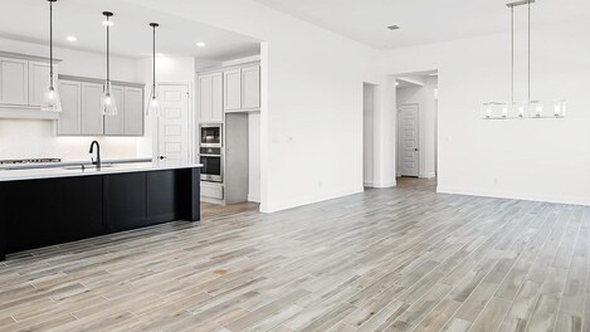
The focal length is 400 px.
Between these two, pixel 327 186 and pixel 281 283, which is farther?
pixel 327 186

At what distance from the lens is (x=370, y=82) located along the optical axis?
31.5 feet

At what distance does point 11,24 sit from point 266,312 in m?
6.17

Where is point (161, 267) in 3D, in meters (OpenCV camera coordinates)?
(-1.32, 1.00, 3.92)

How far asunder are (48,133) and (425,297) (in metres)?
7.47

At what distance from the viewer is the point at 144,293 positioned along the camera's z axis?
128 inches

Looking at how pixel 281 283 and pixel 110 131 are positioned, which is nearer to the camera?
pixel 281 283

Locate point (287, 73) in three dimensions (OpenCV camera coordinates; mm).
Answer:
(-137, -1652, 7124)

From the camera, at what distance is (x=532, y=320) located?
278 centimetres

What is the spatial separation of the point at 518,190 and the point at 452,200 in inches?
57.1

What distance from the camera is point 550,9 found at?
6.72 m

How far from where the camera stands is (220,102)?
25.5 ft

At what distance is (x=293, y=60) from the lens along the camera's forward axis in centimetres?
729

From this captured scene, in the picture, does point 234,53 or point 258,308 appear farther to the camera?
point 234,53

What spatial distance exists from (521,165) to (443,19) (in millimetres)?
3344

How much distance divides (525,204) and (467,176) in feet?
4.94

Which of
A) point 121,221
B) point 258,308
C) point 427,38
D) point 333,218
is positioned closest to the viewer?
point 258,308

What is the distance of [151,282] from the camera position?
3513mm

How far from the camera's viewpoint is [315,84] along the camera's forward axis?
25.7 feet

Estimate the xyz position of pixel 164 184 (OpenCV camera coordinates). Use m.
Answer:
(-1.92, 0.27, 5.84)

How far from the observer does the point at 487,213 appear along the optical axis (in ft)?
21.8

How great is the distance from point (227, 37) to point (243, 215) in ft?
9.70

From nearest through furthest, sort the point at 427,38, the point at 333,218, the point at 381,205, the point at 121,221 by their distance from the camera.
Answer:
1. the point at 121,221
2. the point at 333,218
3. the point at 381,205
4. the point at 427,38
